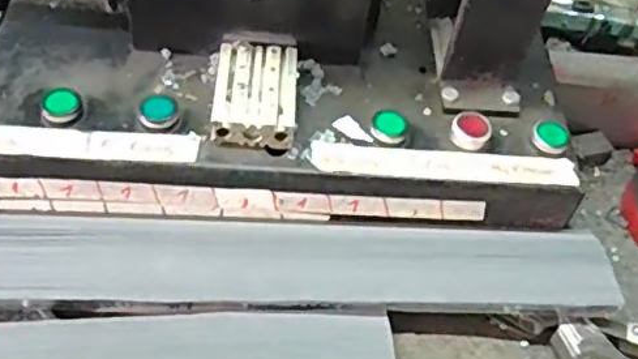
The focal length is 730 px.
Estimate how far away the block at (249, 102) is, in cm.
54.6
